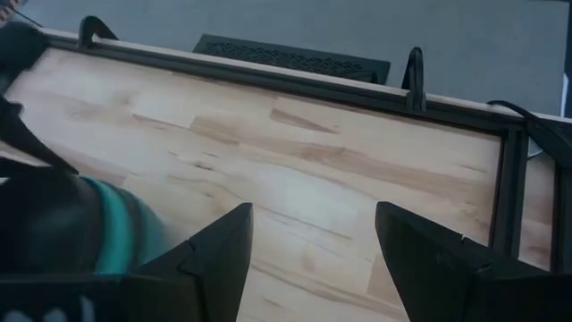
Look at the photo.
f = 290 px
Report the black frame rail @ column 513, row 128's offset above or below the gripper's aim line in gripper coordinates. Down by 0.025m.
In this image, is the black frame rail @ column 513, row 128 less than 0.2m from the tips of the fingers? No.
